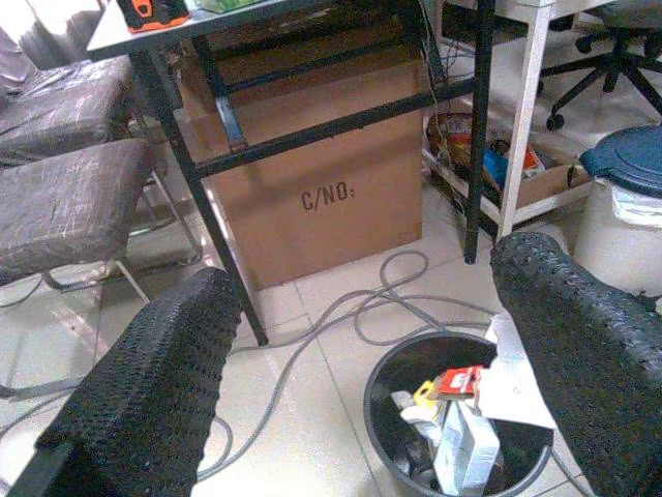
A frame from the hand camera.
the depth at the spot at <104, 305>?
1131 millimetres
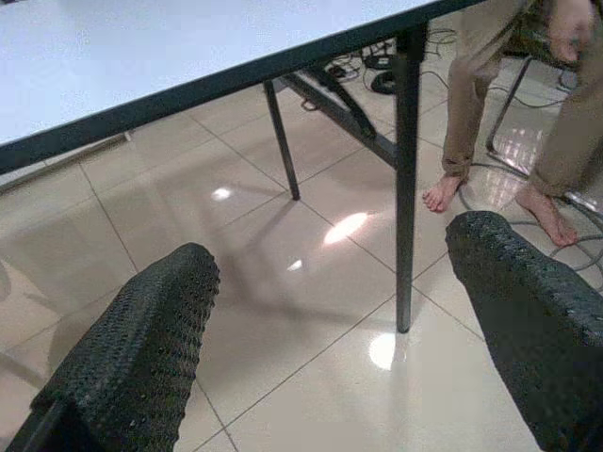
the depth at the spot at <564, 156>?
926 millimetres
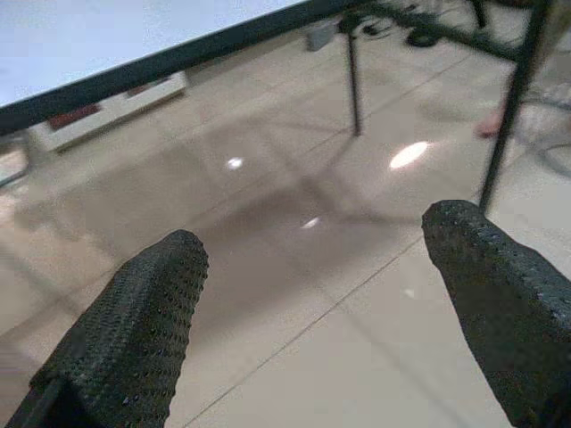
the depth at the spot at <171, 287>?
77 millimetres
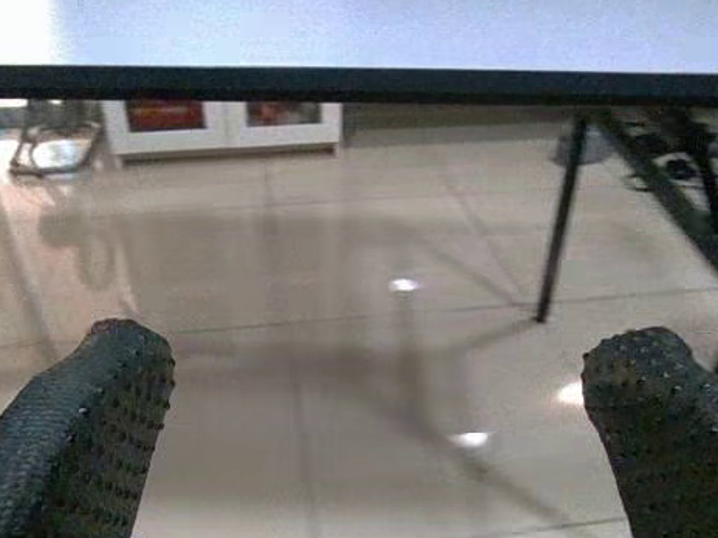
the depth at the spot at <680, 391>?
78 millimetres
